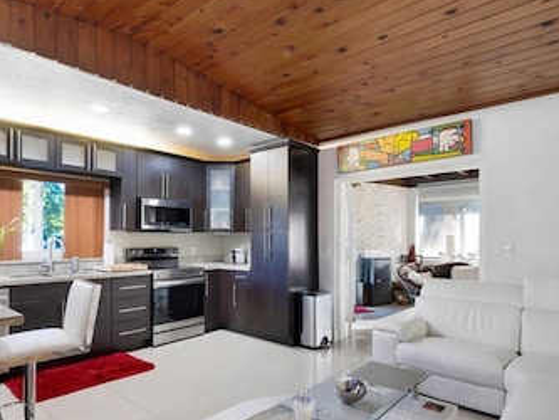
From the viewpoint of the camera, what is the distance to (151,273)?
13.9 ft

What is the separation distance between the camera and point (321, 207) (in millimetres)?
4876

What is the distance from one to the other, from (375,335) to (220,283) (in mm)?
2513

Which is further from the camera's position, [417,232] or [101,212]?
[417,232]

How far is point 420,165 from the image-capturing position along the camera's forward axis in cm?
407

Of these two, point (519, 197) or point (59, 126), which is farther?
point (59, 126)

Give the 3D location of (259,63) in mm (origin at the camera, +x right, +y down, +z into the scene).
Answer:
(-161, -1056, 2896)

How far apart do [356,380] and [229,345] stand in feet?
8.14

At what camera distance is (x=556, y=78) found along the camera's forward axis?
10.2ft

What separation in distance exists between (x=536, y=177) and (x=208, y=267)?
3.65 m

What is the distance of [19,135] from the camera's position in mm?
3658

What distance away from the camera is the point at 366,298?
23.6ft

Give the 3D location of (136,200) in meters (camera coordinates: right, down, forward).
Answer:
(-1.73, -0.08, 4.51)

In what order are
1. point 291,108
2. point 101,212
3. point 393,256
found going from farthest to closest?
point 393,256 → point 101,212 → point 291,108

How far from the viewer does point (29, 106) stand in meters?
3.52

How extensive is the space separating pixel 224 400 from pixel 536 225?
2.98m

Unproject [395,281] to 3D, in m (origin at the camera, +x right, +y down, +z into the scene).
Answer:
(2.32, 1.50, 7.64)

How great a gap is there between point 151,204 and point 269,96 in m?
2.04

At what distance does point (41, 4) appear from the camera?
87.1 inches

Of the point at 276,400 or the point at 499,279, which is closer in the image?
the point at 276,400

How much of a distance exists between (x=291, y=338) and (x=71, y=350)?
2.65 meters

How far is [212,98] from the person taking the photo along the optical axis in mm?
3251

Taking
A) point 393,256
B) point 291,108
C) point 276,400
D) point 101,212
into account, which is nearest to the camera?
point 276,400
